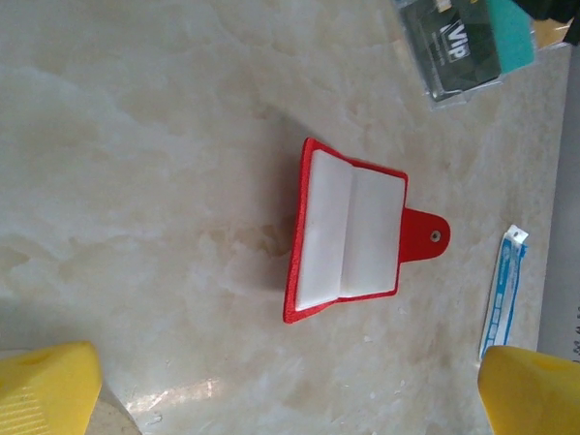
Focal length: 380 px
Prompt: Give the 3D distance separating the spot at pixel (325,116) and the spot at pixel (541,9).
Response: roughly 14.2 cm

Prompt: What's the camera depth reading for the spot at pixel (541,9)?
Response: roughly 22.9 cm

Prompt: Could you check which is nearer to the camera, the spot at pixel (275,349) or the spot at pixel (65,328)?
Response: the spot at pixel (65,328)

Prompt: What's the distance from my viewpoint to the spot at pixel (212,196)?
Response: roughly 21.0 cm

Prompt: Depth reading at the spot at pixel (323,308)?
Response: roughly 25.5 cm

